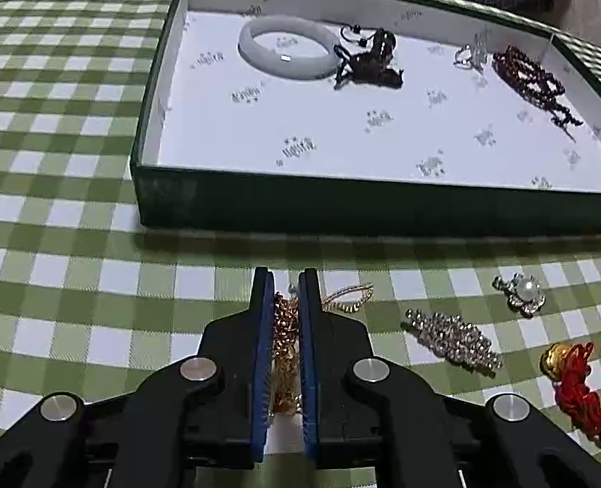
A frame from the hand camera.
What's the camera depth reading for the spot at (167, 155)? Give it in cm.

Somewhere near 20.0 centimeters.

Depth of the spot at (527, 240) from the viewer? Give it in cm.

Somewhere near 21.5 centimeters.

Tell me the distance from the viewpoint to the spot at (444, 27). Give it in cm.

Looks like 32.5 centimeters.

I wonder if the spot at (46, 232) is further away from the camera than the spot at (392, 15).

No

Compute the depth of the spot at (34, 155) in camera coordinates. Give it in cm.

The depth is 18.4 centimeters.

